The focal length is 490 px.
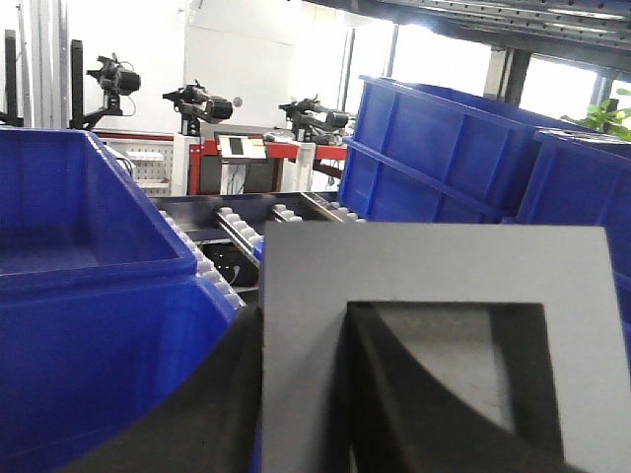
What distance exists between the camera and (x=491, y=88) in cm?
120.4

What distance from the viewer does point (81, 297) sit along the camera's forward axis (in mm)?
416

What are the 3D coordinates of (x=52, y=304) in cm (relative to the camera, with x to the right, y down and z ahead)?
(-21.1, 7.3, 40.5)

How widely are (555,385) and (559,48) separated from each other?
88.3cm

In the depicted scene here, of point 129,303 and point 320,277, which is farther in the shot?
point 129,303

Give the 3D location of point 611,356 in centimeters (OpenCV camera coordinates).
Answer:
(7.8, 3.6, 12.7)

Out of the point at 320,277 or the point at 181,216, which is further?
the point at 181,216

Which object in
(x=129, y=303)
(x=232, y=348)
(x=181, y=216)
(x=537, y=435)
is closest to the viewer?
(x=232, y=348)

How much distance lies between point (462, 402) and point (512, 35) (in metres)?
1.14

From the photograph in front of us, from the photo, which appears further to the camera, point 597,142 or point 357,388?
point 597,142

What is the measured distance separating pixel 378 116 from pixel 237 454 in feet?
3.80

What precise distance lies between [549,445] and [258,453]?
0.07 metres

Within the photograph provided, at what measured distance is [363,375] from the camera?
0.09 m

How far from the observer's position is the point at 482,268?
0.12 metres

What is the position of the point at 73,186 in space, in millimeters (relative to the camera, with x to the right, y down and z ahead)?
(-397, -51, 830)

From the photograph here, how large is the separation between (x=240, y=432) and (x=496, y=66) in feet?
4.16

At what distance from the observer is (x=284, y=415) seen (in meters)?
0.10

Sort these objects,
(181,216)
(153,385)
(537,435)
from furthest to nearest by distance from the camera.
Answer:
(181,216)
(153,385)
(537,435)

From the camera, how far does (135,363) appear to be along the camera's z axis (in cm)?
47.4

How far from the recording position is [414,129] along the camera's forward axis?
107.4 centimetres

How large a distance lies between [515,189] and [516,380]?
0.84m

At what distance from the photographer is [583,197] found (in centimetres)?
75.9

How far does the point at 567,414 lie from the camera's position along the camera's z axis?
11.8 centimetres
